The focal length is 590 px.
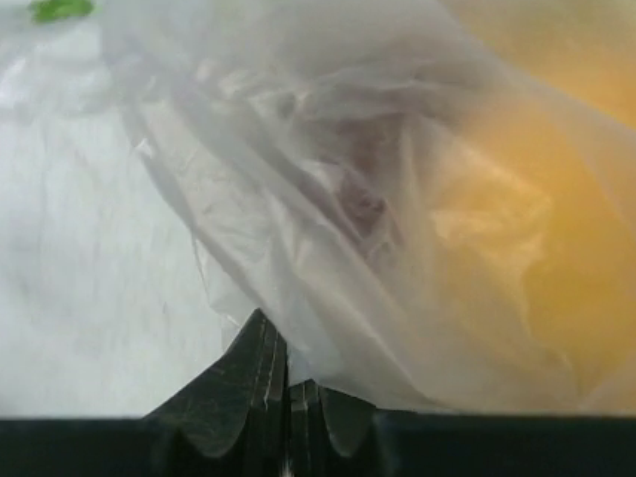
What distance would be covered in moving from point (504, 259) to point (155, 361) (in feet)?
0.764

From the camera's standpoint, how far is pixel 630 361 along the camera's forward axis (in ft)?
0.615

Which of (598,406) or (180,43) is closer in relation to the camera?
(598,406)

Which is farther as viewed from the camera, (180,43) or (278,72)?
(180,43)

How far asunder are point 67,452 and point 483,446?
0.023 meters

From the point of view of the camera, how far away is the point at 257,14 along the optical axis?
242 millimetres

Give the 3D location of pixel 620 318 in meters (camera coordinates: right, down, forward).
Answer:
(0.096, 0.025, 0.189)

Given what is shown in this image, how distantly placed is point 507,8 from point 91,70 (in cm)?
25.6

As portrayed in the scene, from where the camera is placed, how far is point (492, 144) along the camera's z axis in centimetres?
20.4

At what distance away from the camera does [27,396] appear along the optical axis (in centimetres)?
45.4

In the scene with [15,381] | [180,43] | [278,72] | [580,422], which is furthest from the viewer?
[15,381]

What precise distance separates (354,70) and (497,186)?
0.224 ft

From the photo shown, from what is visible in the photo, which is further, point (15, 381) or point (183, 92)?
point (15, 381)

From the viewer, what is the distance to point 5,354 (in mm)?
470

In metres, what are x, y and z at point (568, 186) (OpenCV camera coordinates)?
(0.081, -0.017, 0.194)

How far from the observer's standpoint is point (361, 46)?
0.221 meters

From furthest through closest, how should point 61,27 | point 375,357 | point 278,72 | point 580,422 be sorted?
point 61,27 → point 278,72 → point 375,357 → point 580,422

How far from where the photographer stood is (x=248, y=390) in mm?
90

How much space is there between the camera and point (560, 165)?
7.66 inches

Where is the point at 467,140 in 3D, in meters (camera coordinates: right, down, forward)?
(0.052, -0.034, 0.207)

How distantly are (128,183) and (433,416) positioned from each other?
0.346 m

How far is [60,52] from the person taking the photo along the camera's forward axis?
36.6 cm

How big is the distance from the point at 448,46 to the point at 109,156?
9.31 inches
